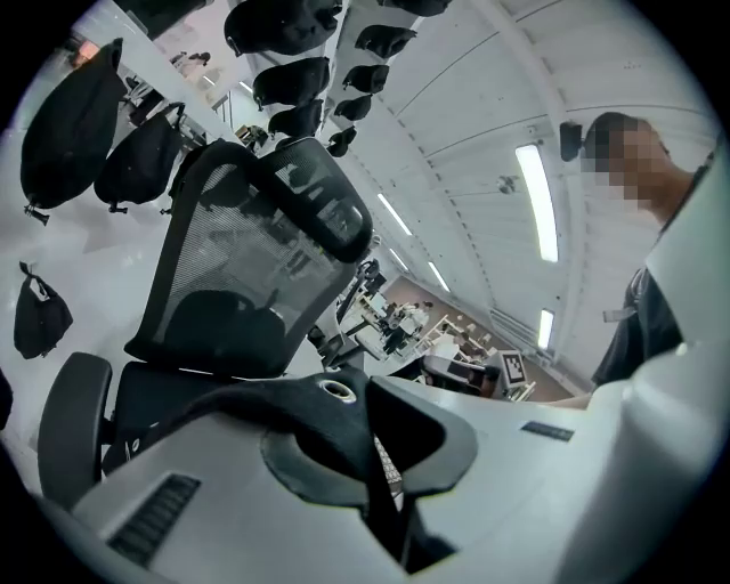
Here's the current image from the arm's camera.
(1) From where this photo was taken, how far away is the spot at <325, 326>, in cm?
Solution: It's roughly 115.6 centimetres from the lens.
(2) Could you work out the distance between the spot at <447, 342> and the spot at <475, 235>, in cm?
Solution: approx 200.8 centimetres
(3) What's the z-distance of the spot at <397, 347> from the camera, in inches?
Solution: 156.7 inches from the camera.
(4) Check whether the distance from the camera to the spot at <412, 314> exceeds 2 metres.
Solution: Yes
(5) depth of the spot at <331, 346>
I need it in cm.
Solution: Somewhere near 108.3 centimetres.
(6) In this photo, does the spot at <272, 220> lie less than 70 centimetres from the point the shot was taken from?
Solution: Yes
